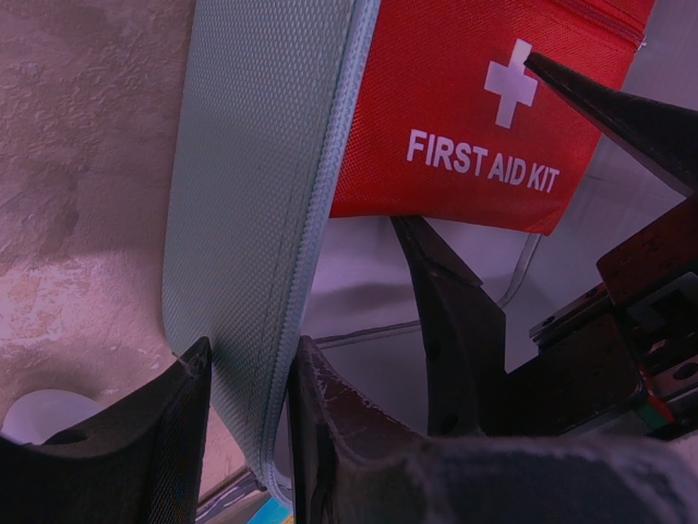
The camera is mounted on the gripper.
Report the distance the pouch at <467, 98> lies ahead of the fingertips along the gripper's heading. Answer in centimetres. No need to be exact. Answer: 10 cm
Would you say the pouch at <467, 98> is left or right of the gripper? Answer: right
